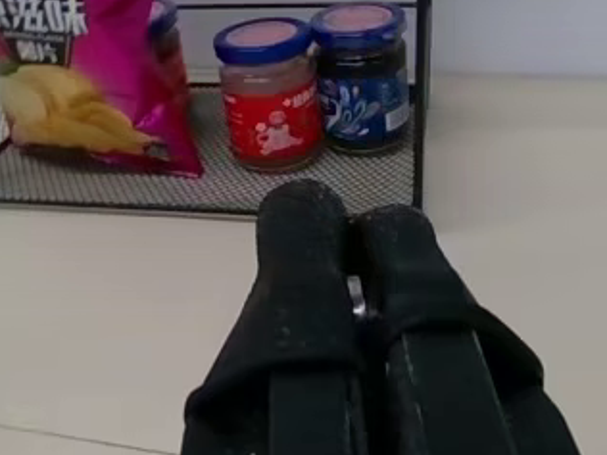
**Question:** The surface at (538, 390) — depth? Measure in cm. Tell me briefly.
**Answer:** The depth is 7.4 cm.

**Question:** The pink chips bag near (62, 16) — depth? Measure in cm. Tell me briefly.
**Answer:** The depth is 39.0 cm.

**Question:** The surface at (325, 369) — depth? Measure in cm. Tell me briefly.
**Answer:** The depth is 6.6 cm.

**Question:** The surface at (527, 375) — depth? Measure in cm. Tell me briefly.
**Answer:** The depth is 7.4 cm.

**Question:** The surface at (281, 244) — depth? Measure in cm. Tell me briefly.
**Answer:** The depth is 8.8 cm.

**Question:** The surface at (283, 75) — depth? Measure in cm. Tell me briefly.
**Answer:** The depth is 42.8 cm.

